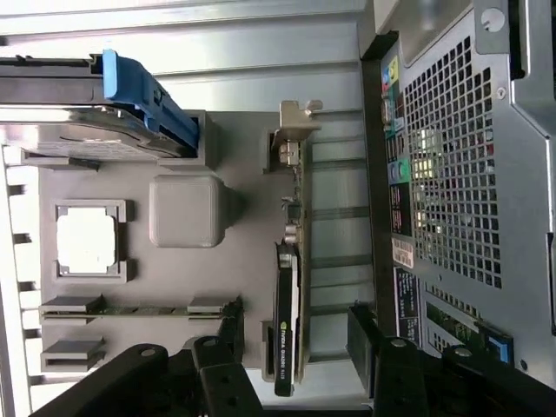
Query: What's the camera's distance to the gpu at pixel <286, 299>?
Result: 202mm
Query: What's the depth to the point at <169, 221>?
Result: 135mm
Query: what is distance of the point at <250, 95> to the camera
Result: 278mm
Query: From where the camera stands, is the point at <340, 351> or the point at <50, 83> closer?
Result: the point at <50, 83>
Query: Need depth of the point at <408, 99> from the camera.
Result: 217mm
Query: Give an estimate of the distance between the point at <408, 99> and the point at <169, 221>.
Result: 169mm
